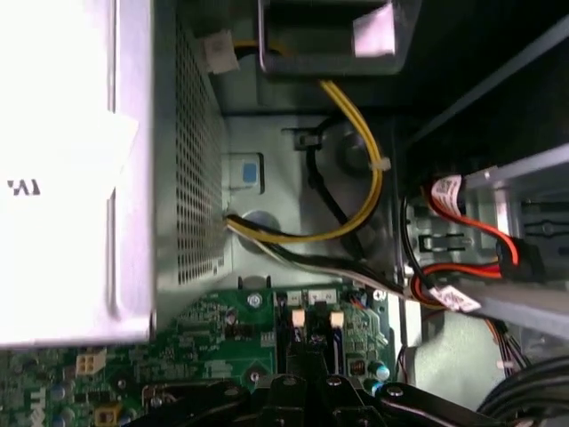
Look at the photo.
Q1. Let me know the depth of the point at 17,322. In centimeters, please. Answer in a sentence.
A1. Looking through the camera, the point at 17,322 is about 6 cm away.

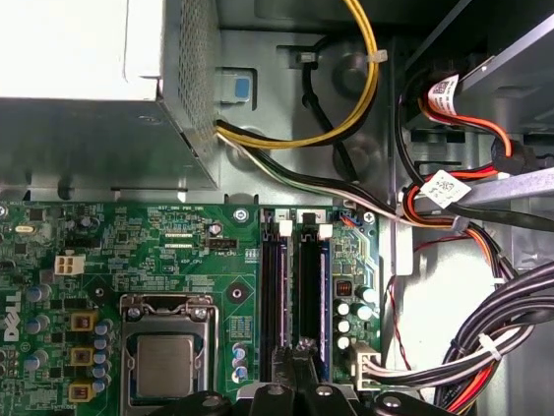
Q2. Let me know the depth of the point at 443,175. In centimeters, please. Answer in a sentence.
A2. Looking through the camera, the point at 443,175 is about 15 cm away.

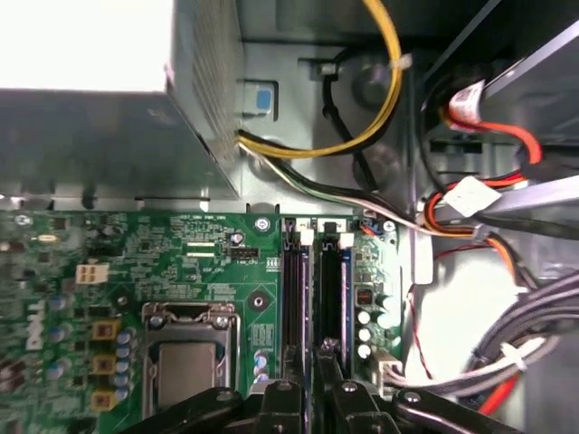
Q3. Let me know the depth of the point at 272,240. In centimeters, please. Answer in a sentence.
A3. Looking through the camera, the point at 272,240 is about 20 cm away.

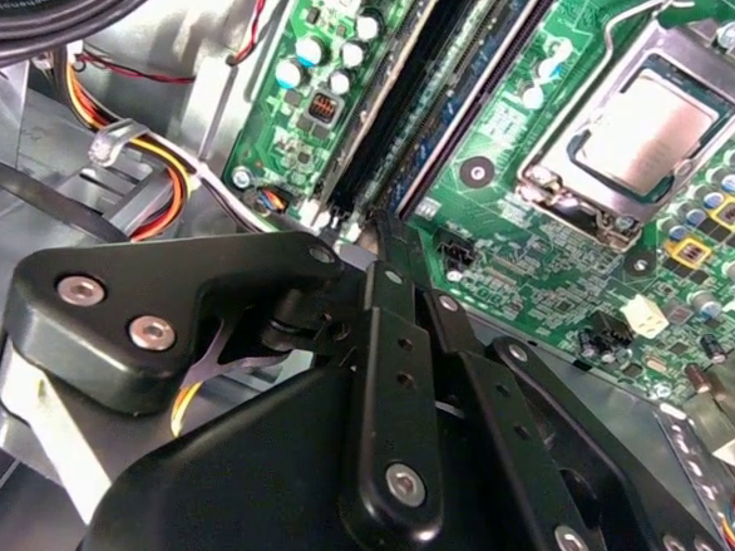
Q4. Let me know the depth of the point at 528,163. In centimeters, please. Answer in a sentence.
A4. Looking through the camera, the point at 528,163 is about 17 cm away.

